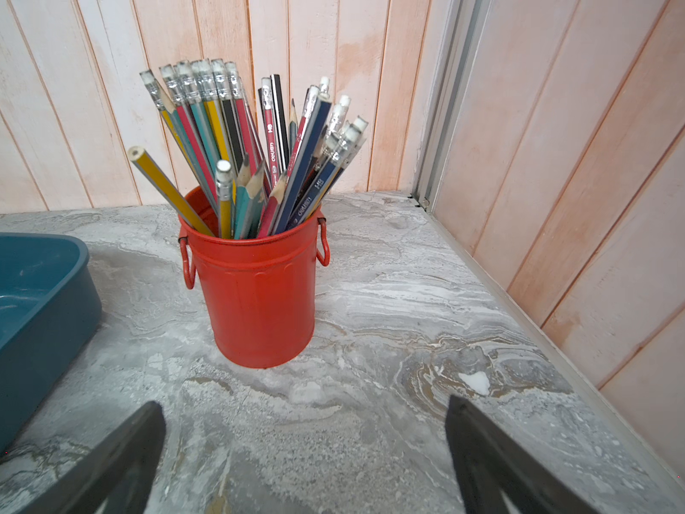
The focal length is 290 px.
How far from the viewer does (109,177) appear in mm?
402

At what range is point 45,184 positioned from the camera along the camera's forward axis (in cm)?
38.3

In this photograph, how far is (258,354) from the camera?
21.1 centimetres

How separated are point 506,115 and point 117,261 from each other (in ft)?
1.587

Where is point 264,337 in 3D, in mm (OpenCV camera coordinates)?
(-58, 55, 203)

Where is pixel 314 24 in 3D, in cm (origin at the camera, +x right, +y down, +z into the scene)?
(-3.9, -29.1, 37.7)

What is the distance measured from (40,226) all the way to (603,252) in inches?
25.10

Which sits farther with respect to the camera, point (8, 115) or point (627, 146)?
point (8, 115)

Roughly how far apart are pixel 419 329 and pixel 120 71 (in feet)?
1.560

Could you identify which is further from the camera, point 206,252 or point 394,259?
point 394,259

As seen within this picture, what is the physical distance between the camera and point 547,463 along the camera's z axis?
0.202 metres

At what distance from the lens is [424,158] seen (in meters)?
0.489

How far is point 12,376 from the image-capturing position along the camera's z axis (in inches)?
5.74

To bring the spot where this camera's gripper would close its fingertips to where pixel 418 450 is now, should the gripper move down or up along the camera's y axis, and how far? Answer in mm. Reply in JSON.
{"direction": "down", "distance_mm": 67}

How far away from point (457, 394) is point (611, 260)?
176mm

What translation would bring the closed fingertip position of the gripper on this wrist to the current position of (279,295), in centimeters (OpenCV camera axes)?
(-2.8, -2.5, 9.4)

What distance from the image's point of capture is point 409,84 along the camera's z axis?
447 mm

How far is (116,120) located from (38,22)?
12.1 cm

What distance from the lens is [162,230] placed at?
35.1 centimetres

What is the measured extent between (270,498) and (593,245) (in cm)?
32.5

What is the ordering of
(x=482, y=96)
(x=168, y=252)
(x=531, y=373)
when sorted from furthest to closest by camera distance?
(x=482, y=96) > (x=168, y=252) > (x=531, y=373)

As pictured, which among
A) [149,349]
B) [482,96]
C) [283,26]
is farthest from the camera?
[482,96]

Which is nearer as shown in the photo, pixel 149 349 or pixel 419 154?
pixel 149 349

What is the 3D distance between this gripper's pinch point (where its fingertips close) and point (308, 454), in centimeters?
11.3

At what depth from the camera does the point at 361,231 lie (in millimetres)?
389

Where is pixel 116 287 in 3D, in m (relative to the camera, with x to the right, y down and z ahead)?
(-0.234, 0.030, 0.266)

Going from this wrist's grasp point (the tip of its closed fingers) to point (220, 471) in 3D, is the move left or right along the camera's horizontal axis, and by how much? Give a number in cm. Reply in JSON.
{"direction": "left", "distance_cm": 5.9}
